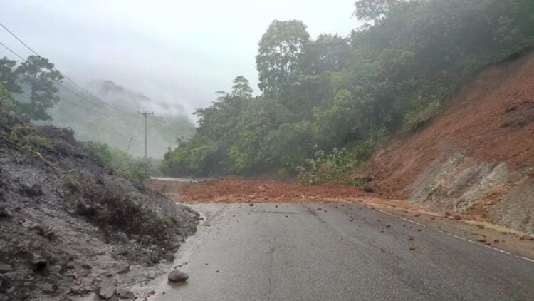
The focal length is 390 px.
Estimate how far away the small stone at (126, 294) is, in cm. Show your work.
Endpoints: (116, 293), (134, 295)
True size ≈ 23.7 cm
Size in the image = √((134 − 116)² + (295 − 293)²) = 18 px
Depth = focal length × true size ÷ size in the image = 390 × 23.7 ÷ 18 = 513.5 cm
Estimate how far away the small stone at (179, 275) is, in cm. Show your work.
Endpoints: (167, 276), (189, 276)
True size ≈ 32.7 cm
Size in the image = 189 − 167 = 22 px
Depth = focal length × true size ÷ size in the image = 390 × 32.7 ÷ 22 = 579.7 cm
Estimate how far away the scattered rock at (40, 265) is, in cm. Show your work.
Endpoints: (31, 264), (47, 264)
True size ≈ 22.0 cm
Size in the image = 47 − 31 = 16 px
Depth = focal length × true size ÷ size in the image = 390 × 22.0 ÷ 16 = 536.2 cm
